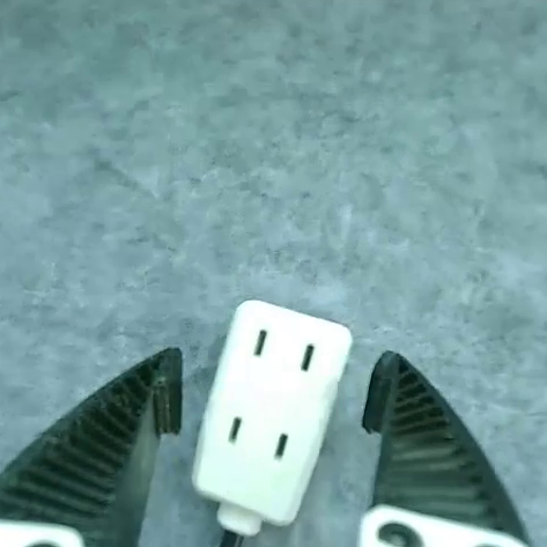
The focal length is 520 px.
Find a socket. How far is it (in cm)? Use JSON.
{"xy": [273, 398], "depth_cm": 12.6}
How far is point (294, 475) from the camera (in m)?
0.123
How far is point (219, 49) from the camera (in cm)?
16.6
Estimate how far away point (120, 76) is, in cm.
17.1
